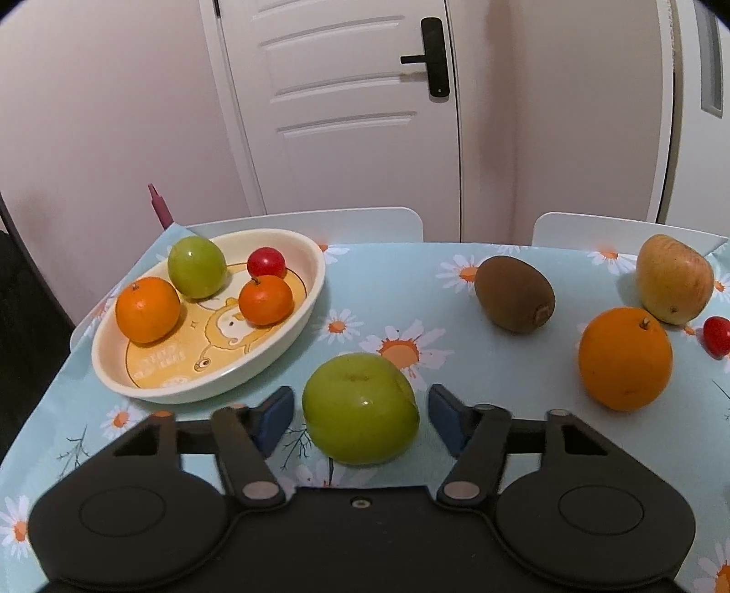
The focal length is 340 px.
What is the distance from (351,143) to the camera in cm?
105.7

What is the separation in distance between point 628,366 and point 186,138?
1.169 meters

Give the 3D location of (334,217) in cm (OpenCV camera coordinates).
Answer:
(-2.5, -9.1, 30.7)

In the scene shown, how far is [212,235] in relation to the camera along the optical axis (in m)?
0.339

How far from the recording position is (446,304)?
0.785 feet

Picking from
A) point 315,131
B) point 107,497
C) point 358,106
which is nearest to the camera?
point 107,497

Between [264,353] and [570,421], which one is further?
[264,353]

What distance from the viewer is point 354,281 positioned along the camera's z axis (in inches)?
10.87

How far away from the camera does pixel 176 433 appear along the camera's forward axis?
8.3 cm

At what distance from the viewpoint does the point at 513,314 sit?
193 millimetres

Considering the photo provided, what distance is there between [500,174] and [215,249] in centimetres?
104.5

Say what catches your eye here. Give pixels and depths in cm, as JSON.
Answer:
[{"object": "small red fruit", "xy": [266, 262], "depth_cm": 26.9}, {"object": "oval dish", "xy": [292, 337], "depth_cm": 20.0}, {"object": "white door", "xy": [346, 100], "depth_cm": 95.6}, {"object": "green apple", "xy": [360, 408], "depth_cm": 12.4}, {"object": "tablecloth", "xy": [365, 292], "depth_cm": 26.3}]

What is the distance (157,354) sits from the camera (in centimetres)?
23.0

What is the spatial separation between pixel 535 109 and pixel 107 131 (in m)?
1.080

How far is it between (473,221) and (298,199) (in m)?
0.661

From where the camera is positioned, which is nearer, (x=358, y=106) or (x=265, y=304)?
(x=265, y=304)

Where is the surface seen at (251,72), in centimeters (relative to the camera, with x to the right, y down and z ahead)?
(-38.4, -84.7, 91.9)

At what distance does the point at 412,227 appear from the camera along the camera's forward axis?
0.298 m
